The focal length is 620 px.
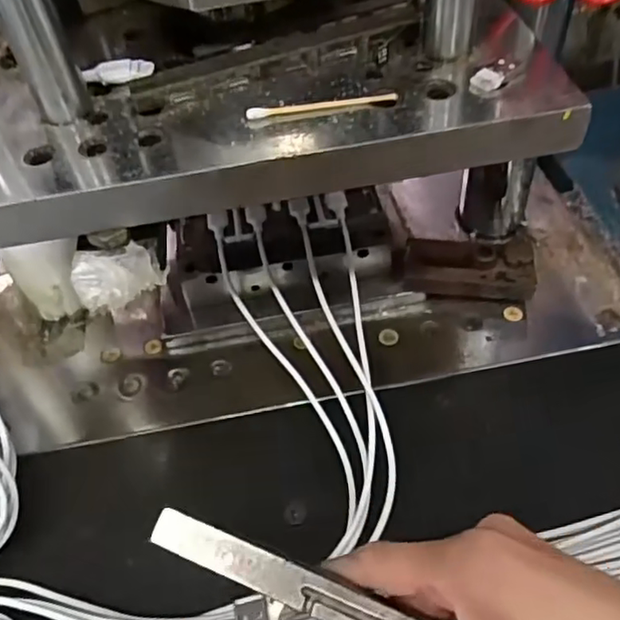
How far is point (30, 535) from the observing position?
356mm

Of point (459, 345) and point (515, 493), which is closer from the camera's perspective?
point (515, 493)

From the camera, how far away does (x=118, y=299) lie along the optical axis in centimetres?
27.7

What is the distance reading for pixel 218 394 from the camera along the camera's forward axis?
16.46 inches

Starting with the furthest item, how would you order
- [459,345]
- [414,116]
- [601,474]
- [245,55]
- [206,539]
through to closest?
[459,345]
[601,474]
[245,55]
[414,116]
[206,539]

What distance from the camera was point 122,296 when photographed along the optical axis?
0.275m

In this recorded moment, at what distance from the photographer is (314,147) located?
0.268m

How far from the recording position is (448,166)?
0.906 ft

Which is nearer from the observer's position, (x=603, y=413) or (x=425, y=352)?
(x=603, y=413)

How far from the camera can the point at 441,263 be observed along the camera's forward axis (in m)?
0.443

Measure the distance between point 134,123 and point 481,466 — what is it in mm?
269

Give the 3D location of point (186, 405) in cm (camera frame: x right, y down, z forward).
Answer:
(-8.2, 6.3, 41.4)

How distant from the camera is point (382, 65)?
30.8 cm

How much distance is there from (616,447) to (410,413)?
121 millimetres

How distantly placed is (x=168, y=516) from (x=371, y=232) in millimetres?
250

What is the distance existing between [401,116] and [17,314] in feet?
1.087

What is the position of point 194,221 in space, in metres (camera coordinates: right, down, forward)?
(-0.085, -0.065, 0.459)

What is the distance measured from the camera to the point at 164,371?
0.435 meters

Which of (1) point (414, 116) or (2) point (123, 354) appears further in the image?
(2) point (123, 354)

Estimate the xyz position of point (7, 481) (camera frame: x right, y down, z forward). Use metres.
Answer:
(-0.166, 0.094, 0.343)

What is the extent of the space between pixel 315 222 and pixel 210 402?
145 millimetres

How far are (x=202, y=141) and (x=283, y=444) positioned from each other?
0.184 m

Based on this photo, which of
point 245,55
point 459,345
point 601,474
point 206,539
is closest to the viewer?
point 206,539
